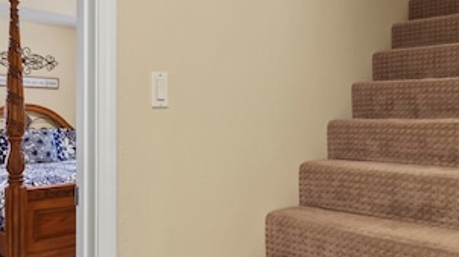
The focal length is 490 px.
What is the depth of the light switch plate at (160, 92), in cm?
159.2
